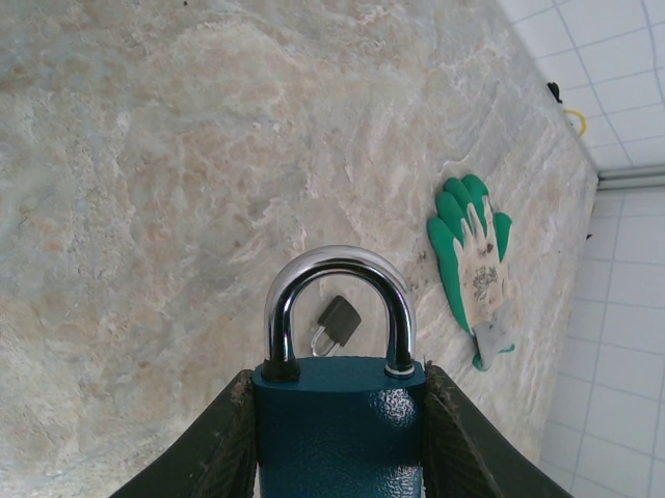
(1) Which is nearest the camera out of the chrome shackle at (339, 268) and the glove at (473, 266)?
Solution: the chrome shackle
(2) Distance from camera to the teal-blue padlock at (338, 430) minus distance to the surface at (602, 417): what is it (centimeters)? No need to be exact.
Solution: -54 centimetres
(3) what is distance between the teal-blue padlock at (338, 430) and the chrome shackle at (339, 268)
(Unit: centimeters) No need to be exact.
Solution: 3 centimetres
